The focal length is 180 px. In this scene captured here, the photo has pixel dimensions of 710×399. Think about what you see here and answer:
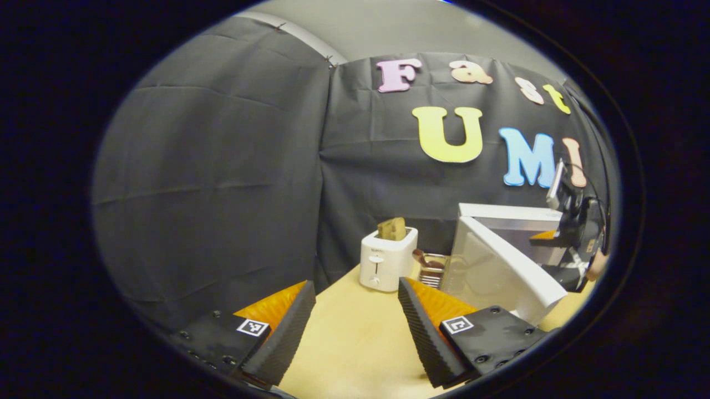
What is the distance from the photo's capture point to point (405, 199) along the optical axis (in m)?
0.774

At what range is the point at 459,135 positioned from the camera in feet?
2.184

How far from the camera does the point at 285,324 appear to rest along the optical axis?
0.073 meters

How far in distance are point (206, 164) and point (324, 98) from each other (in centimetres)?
80.2

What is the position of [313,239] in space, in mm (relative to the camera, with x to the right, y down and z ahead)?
(-209, 201, 863)

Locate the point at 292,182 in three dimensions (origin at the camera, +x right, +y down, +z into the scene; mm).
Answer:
(-278, -112, 750)

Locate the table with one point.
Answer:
(355, 343)

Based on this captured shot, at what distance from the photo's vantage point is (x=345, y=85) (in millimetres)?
880

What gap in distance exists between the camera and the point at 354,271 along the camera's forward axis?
23.26 inches

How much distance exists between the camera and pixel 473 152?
637 mm

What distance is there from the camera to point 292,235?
750 mm

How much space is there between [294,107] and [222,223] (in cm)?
67.9

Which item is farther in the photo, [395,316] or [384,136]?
[384,136]

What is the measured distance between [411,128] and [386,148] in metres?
0.168

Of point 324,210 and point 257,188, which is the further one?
point 324,210

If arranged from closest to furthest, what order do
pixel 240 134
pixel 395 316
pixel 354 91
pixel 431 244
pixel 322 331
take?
pixel 322 331, pixel 395 316, pixel 240 134, pixel 431 244, pixel 354 91

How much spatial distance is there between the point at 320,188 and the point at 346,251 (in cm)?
40.1

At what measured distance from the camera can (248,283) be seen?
0.554m
